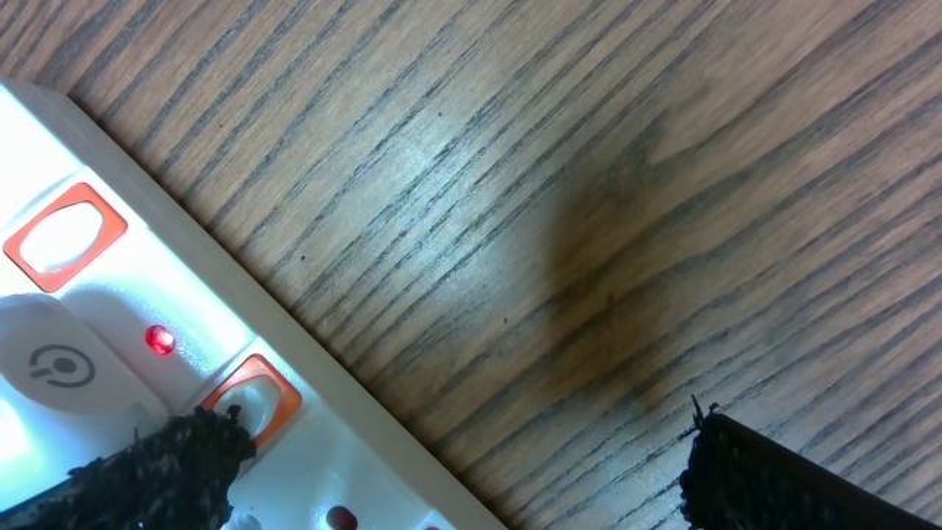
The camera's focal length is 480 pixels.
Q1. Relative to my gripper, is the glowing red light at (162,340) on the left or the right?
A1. left

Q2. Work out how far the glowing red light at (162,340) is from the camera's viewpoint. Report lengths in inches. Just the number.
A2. 4.0

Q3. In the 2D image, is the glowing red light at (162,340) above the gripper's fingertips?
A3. yes

